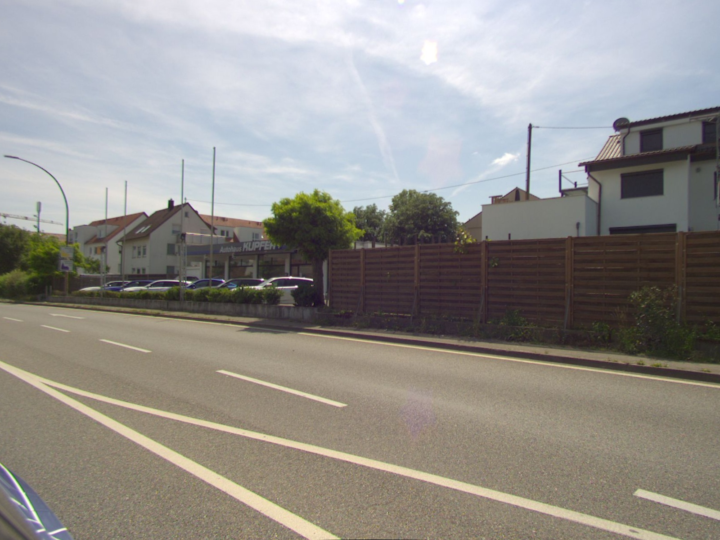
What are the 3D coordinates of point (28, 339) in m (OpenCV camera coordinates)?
(-8.77, 1.79, 12.25)

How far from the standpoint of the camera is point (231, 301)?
1770 cm

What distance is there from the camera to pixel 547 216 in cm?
2051

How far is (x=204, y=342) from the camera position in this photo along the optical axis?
10.8 m

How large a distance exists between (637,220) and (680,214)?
5.41 feet

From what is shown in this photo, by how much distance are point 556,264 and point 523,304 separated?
3.59 feet

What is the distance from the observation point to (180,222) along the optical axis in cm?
6001

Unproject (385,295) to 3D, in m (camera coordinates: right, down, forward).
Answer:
(0.71, 0.68, 12.09)

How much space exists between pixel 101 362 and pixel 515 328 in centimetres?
805

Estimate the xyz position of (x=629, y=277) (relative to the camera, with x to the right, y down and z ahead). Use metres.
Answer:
(5.02, 0.14, 8.15)

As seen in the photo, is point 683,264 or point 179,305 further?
point 179,305

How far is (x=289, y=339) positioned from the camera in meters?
11.1

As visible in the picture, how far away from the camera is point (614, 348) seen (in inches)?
312

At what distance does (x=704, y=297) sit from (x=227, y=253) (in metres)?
32.8

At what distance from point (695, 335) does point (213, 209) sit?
60.0ft

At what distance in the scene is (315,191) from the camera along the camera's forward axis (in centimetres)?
1534

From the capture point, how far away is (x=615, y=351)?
7.73 metres

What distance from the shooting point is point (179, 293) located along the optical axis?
21.0 m

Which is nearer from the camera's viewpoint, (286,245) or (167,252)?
(286,245)

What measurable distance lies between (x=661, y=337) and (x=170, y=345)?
985 centimetres

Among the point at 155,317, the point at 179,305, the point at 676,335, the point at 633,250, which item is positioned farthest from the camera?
the point at 179,305

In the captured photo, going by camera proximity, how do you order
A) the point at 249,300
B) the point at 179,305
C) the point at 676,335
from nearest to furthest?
1. the point at 676,335
2. the point at 249,300
3. the point at 179,305

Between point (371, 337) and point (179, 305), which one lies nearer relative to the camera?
point (371, 337)
